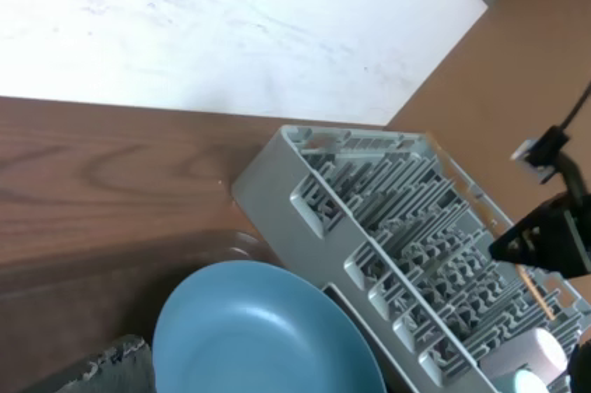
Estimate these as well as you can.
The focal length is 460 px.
> Operator check: the blue plate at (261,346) left or right of TCP?
left
> how far till the fingertips are even with the blue plate
roughly 23.0 centimeters
